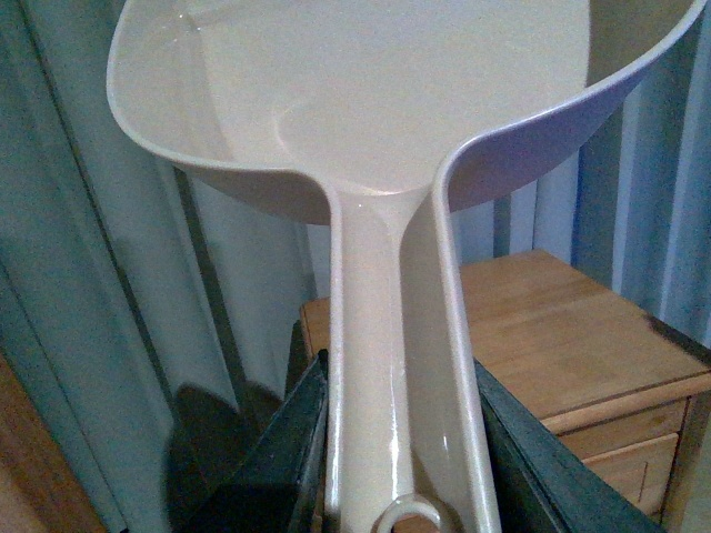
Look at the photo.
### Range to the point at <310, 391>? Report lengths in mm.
84 mm

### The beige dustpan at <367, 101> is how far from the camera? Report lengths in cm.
19.2 cm

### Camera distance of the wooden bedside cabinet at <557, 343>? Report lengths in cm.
59.6 cm

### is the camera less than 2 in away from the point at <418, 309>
no

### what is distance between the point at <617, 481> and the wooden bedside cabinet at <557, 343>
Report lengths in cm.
19.1 cm

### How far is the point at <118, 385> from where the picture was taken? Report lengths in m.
0.798 m

